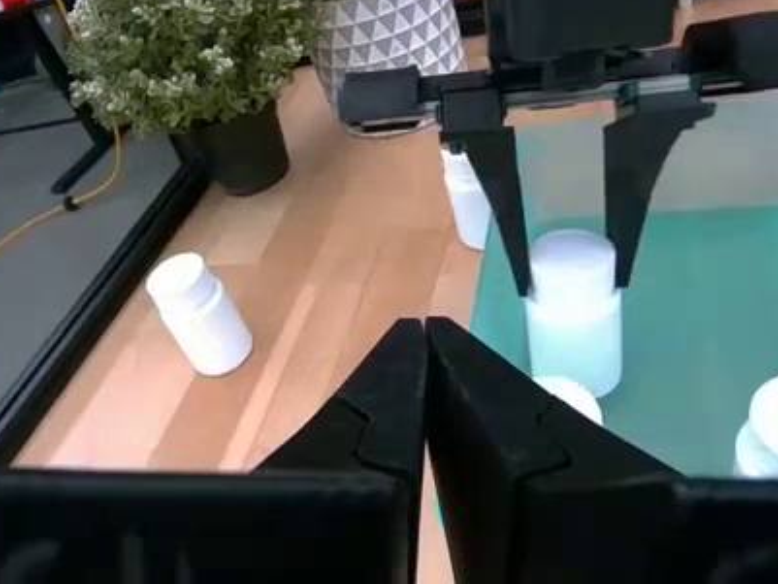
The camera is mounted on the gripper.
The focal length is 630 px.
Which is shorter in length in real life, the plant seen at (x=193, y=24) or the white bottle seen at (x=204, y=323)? the white bottle
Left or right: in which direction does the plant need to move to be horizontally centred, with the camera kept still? right
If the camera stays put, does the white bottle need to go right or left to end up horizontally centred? right
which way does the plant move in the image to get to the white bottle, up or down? down
